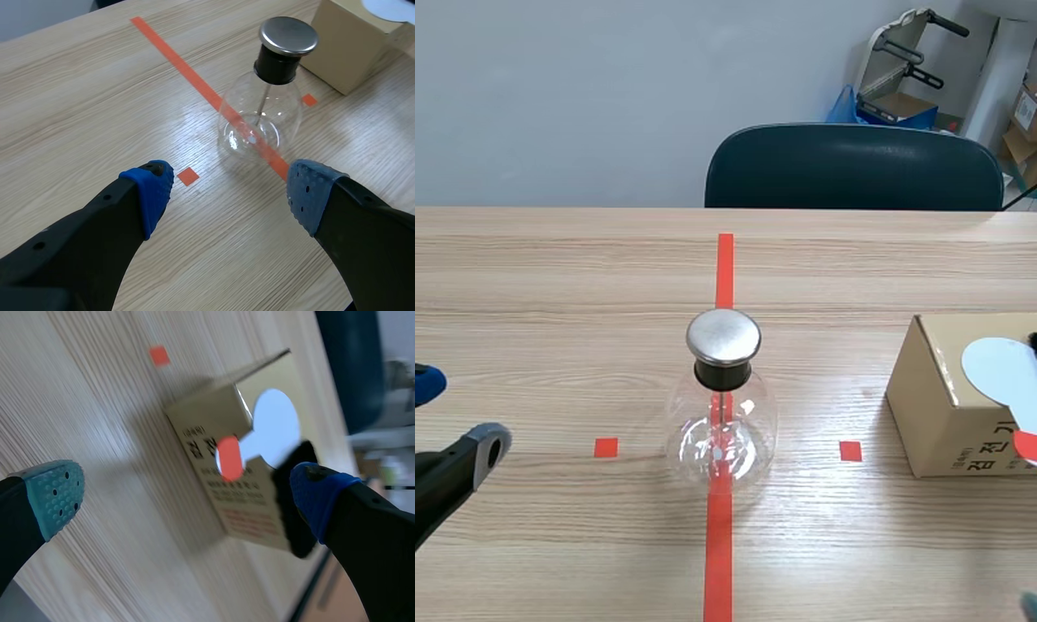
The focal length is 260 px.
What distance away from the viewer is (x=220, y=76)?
1.272ft

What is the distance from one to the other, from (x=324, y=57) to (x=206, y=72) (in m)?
0.176

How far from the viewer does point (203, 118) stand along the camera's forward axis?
34.8 centimetres

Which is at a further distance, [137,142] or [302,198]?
[137,142]

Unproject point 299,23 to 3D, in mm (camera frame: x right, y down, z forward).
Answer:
(76, -116, 212)

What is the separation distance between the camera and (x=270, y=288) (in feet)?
0.823

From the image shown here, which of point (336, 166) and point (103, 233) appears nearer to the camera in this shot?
point (103, 233)

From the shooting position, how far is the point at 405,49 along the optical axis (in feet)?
1.336

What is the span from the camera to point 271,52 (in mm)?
207

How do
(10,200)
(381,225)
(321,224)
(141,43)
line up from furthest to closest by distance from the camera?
(141,43)
(10,200)
(321,224)
(381,225)

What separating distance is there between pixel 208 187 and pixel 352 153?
7.64 inches

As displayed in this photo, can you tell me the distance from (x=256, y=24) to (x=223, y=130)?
9.53 inches

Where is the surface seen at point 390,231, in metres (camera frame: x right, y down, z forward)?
(0.053, 0.021, 0.074)

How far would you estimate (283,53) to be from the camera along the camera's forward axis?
7.75 inches

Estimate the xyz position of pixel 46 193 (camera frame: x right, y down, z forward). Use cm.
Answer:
(-18.7, 3.8, 29.0)

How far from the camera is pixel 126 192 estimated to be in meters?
0.096

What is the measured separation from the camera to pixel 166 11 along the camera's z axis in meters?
0.462

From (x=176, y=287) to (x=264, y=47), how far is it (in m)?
0.236

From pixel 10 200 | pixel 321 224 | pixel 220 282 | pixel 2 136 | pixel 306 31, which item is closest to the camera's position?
pixel 321 224

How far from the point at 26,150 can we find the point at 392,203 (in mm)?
450

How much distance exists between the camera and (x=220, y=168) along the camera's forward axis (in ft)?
1.025

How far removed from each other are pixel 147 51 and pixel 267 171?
0.892 feet
